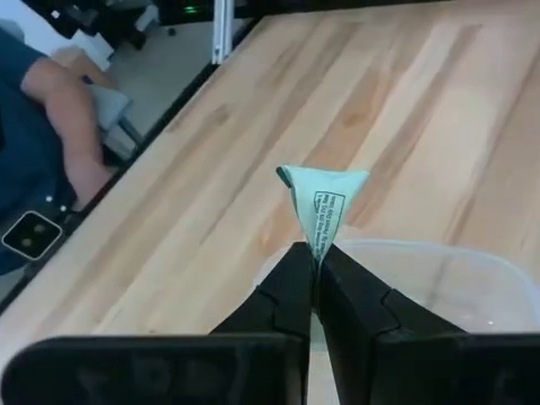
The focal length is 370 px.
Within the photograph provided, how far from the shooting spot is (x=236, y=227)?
31.3 centimetres

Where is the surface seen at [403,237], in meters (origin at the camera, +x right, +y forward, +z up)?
(0.089, 0.239, -0.024)

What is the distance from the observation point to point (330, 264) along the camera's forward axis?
89 mm

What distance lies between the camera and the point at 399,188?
26.3 cm

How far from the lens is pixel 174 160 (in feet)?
1.367

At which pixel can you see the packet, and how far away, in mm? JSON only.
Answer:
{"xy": [321, 203], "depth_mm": 106}

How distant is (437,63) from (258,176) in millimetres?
191

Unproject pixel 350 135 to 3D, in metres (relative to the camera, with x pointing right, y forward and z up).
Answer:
(0.071, 0.317, 0.059)

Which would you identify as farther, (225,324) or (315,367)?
(315,367)

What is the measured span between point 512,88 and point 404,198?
124 mm

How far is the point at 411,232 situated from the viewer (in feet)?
0.786

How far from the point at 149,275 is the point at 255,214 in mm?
110

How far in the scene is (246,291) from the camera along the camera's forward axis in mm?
270

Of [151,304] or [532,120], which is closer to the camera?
[532,120]

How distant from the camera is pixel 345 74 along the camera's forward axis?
1.215ft

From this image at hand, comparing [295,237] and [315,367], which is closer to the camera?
[315,367]

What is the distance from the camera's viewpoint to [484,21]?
1.060 ft

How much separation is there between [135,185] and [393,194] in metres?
0.291
